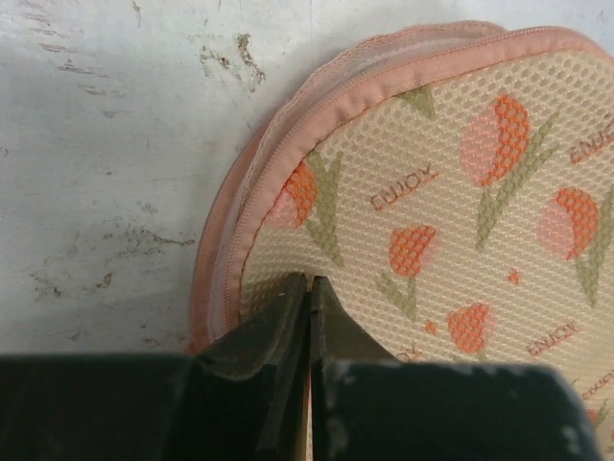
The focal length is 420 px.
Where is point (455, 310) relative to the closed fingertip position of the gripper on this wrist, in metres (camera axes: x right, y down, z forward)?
(0.054, 0.011, 0.002)

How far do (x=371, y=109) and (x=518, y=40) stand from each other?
0.05 meters

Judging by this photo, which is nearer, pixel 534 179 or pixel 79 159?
pixel 79 159

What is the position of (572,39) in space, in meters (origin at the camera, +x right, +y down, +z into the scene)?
(0.078, -0.056, 0.118)

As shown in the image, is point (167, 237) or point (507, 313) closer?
point (167, 237)

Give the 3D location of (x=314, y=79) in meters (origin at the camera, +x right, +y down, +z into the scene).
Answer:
(0.002, -0.050, 0.137)

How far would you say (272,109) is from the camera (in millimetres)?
135

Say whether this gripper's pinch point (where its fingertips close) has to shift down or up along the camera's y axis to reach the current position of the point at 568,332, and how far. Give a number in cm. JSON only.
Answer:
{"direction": "down", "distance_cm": 2.2}

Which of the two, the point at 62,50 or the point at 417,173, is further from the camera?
the point at 417,173

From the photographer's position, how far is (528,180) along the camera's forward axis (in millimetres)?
133

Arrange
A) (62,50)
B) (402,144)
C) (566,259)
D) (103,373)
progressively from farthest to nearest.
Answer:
(566,259) > (402,144) > (62,50) > (103,373)

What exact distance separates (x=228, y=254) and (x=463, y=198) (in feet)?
0.25

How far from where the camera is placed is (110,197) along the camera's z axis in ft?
0.37

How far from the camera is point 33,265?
105mm

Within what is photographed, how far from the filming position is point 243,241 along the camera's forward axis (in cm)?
12.0

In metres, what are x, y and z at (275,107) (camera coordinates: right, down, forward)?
(-0.010, -0.040, 0.136)

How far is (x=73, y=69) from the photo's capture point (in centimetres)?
10.1

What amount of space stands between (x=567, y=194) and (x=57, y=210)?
0.15 meters

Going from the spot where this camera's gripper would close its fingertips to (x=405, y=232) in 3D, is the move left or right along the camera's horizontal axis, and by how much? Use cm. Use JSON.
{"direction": "right", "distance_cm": 3.1}

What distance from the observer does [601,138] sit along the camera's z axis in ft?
0.42

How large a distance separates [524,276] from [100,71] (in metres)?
0.15

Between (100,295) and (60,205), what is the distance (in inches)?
1.04

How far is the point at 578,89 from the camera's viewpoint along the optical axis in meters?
0.12

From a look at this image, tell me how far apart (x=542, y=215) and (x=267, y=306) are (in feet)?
0.33

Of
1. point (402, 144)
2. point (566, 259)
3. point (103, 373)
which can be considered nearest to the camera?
point (103, 373)

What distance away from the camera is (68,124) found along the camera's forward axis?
0.10 m

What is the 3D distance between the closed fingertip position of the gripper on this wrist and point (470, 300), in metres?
0.06
